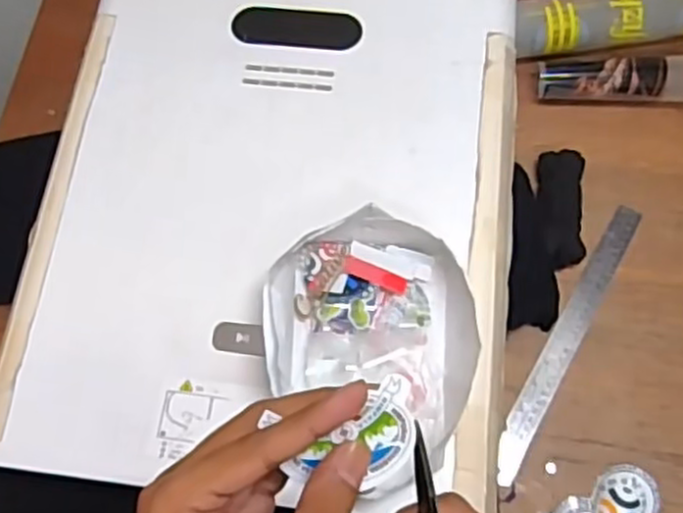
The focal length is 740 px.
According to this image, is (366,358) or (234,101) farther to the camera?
(234,101)

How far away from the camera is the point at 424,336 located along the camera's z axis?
0.580 meters

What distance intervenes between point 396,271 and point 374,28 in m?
0.242

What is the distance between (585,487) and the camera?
711 millimetres

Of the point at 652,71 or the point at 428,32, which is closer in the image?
the point at 428,32

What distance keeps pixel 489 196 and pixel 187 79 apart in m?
0.292

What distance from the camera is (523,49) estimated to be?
850 mm

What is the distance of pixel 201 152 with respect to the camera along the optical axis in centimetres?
64.3

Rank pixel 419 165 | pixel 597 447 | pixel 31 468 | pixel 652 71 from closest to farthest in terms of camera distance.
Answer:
pixel 31 468 → pixel 419 165 → pixel 597 447 → pixel 652 71

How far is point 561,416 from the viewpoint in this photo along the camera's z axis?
72.9 cm

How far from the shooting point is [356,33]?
2.253 feet

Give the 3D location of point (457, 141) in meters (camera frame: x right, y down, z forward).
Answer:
(0.100, -0.100, 0.643)

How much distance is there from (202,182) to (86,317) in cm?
14.9

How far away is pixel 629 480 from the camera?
697 millimetres

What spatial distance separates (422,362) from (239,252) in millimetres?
174

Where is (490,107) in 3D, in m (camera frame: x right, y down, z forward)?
(0.131, -0.132, 0.655)

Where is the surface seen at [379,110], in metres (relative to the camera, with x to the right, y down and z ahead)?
(0.034, -0.131, 0.658)

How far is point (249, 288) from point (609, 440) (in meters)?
0.384

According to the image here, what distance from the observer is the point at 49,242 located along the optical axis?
0.619 meters

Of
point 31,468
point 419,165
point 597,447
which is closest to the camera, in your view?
point 31,468

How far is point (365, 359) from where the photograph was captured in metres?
0.558

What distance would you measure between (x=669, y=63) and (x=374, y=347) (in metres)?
0.505

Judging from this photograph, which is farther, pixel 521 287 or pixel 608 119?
pixel 608 119
